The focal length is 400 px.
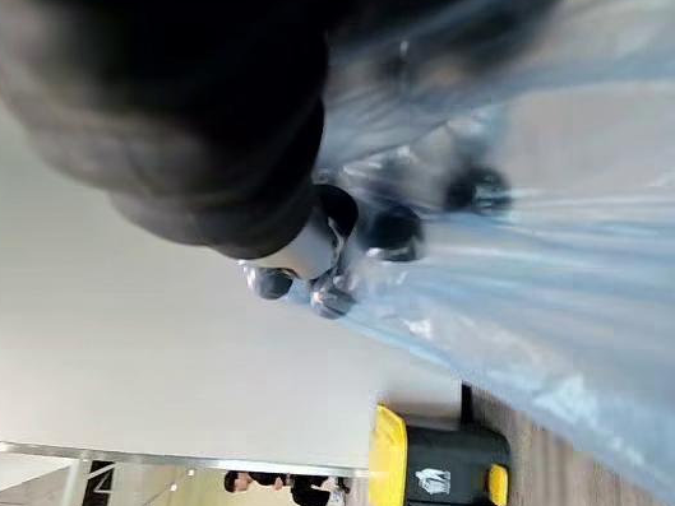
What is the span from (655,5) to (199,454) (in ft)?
4.917

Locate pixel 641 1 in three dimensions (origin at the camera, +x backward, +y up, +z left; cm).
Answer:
(-14.0, 8.2, -9.9)

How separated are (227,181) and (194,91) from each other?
0.019 meters

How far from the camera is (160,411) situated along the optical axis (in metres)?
1.327

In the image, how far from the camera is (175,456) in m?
1.291

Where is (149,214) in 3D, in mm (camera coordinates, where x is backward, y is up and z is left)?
(-91, 9, 44)

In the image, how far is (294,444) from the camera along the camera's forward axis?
135.9 centimetres

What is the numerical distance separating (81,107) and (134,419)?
4.972 ft

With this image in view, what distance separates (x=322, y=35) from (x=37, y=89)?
0.186 ft

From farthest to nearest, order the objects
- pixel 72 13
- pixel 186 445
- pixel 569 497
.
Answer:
pixel 186 445, pixel 569 497, pixel 72 13

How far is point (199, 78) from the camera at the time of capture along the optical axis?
0.071 meters

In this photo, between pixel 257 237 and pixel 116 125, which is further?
pixel 257 237

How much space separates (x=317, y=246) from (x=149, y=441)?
1.444m

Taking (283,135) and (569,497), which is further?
(569,497)

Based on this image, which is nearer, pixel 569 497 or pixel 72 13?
pixel 72 13

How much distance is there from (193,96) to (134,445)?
153.0cm

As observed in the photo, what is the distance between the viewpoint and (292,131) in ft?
0.291

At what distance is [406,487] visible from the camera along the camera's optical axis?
3.688 feet

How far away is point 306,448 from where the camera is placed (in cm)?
136.1

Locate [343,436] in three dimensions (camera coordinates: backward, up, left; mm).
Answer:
(-1394, -646, -23)

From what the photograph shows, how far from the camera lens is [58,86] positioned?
66 millimetres

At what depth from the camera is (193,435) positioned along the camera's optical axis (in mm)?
1318

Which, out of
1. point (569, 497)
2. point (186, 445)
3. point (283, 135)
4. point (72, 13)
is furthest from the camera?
point (186, 445)
